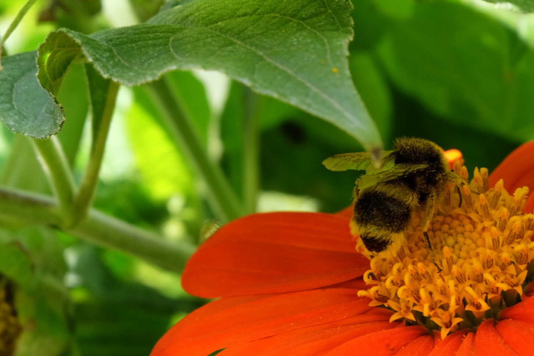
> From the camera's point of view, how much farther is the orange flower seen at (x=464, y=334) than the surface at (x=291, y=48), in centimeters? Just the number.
3
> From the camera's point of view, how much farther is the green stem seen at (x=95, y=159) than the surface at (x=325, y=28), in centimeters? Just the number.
3
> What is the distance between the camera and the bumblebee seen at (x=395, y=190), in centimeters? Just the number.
17
